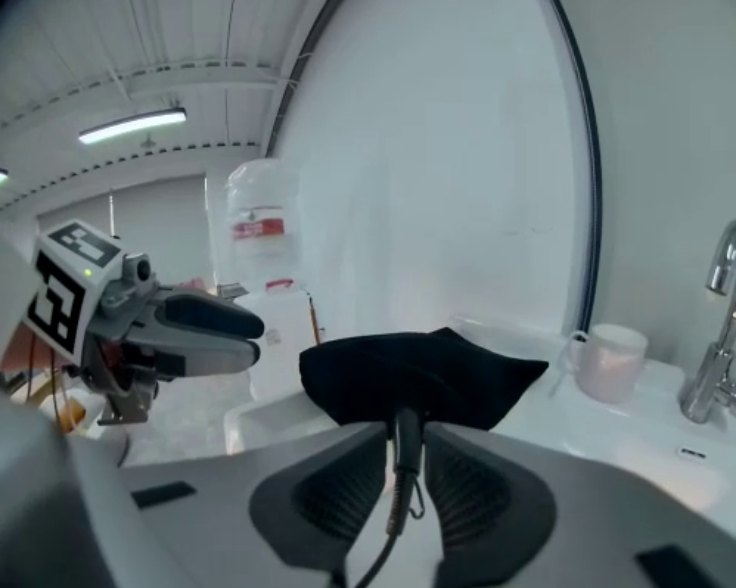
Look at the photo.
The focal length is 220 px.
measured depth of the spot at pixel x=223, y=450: 1.075 m.
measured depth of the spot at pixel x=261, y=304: 0.765 m.
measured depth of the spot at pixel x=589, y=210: 0.286 m.
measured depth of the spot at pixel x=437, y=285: 0.576 m.
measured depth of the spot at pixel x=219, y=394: 1.630 m.
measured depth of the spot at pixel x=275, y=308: 0.787 m.
